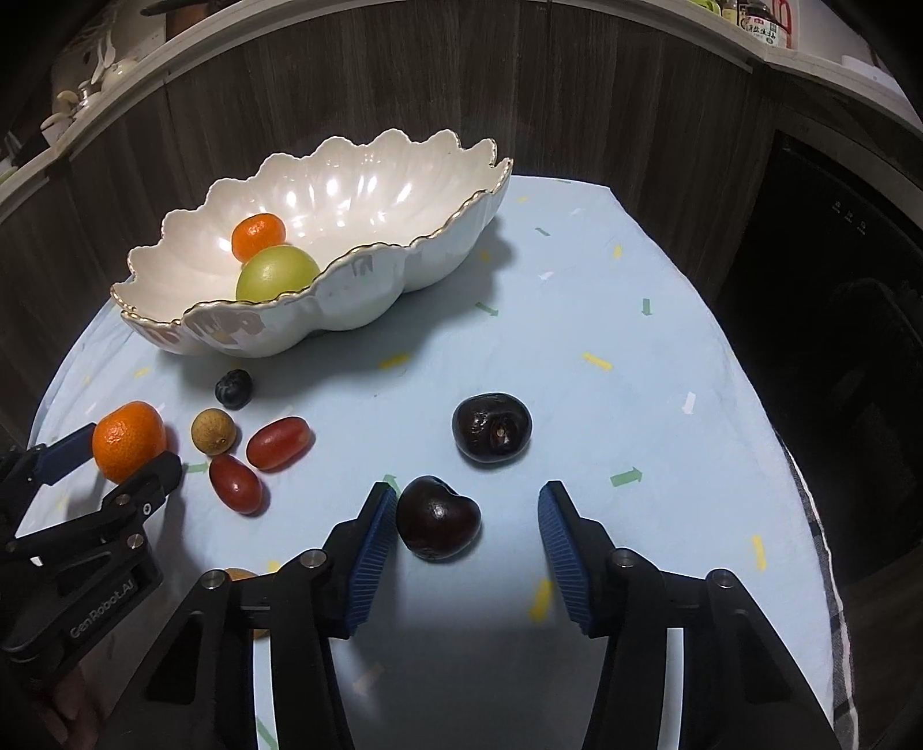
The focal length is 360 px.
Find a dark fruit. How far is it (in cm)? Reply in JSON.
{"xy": [437, 522], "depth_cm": 10.3}
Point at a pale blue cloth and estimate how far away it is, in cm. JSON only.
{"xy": [456, 660], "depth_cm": 9.1}
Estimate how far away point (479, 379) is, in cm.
16.2
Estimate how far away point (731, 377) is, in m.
0.151
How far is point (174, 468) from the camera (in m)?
0.123
